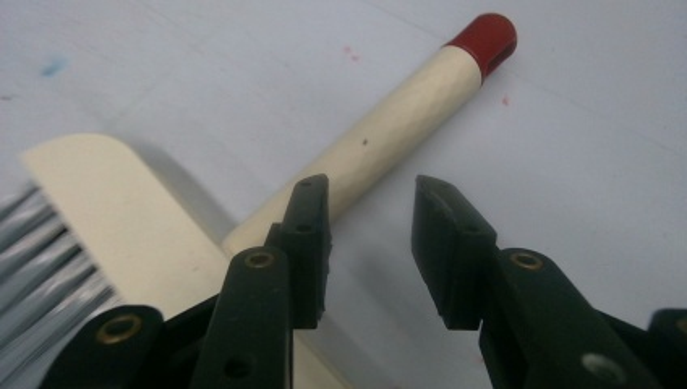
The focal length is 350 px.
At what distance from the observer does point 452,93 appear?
14.1 cm

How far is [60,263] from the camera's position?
0.428 ft

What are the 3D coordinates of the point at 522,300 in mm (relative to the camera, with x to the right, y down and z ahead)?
(31, 18, 60)

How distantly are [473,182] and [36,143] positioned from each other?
0.604 ft

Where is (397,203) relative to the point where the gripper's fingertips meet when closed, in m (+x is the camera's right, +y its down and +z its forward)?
(0.013, -0.003, 0.028)

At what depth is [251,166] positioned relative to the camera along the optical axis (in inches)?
5.72

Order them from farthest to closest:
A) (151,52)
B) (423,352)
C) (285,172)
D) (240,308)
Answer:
(151,52) > (285,172) > (423,352) > (240,308)

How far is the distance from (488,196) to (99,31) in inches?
7.76

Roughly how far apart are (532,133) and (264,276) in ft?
0.447

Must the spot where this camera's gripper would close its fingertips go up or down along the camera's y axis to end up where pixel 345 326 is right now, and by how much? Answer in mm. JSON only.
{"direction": "down", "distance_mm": 40}

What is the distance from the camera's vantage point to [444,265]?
8.0 cm

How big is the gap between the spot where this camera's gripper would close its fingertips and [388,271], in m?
0.030

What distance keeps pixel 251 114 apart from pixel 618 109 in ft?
0.539

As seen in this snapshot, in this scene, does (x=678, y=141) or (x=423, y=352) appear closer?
(x=423, y=352)

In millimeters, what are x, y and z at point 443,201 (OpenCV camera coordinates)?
(25, 2, 86)

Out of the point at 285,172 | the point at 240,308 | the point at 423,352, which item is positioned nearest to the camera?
the point at 240,308

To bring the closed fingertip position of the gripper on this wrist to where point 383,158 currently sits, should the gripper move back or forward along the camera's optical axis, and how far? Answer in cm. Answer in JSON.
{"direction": "forward", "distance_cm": 2.2}

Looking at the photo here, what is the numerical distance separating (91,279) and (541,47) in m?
0.219

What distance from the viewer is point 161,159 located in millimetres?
146

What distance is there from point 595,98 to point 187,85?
18.6 centimetres

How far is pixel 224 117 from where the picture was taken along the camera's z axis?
154 mm

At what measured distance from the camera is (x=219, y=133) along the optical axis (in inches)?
5.93

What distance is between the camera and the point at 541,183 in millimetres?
144

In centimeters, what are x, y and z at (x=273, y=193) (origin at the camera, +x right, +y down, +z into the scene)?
(-2.8, 0.0, 14.1)

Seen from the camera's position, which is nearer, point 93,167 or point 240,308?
point 240,308

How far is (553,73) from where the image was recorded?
16.5 cm
